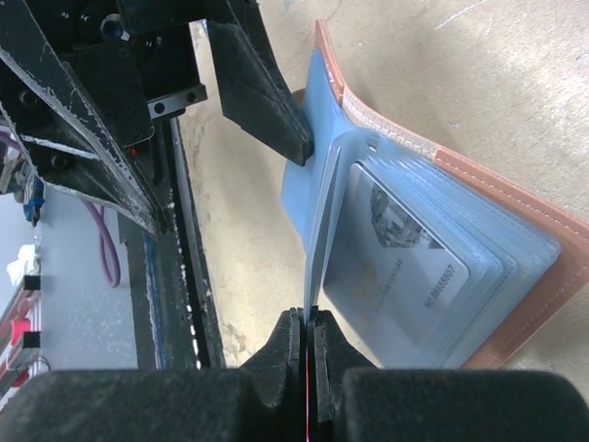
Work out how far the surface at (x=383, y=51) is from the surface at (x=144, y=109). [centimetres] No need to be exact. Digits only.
14

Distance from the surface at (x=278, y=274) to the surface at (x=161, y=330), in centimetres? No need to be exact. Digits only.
18

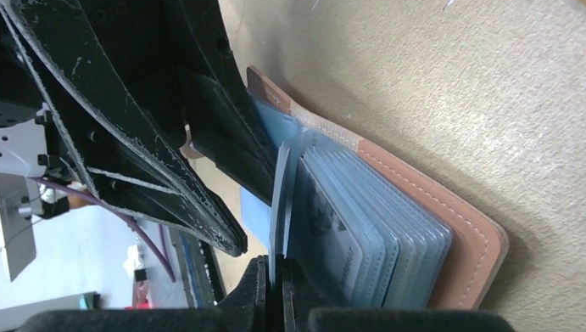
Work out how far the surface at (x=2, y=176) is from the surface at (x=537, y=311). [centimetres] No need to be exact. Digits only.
143

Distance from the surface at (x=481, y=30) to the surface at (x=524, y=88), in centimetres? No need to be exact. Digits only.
2

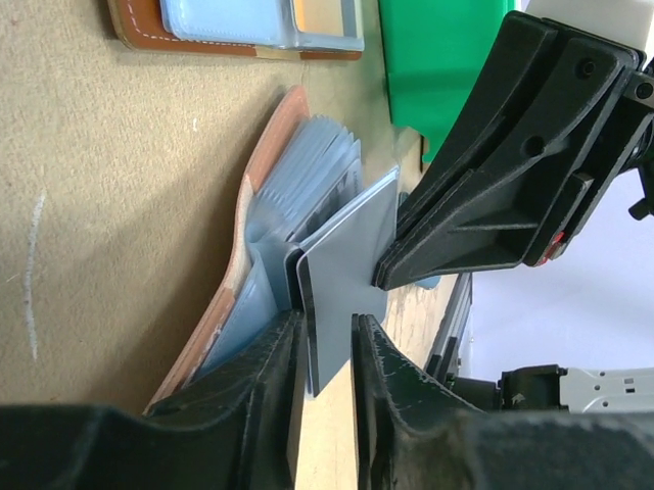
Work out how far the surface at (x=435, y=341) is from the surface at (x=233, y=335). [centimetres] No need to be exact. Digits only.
46

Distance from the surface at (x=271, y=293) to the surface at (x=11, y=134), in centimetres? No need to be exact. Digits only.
8

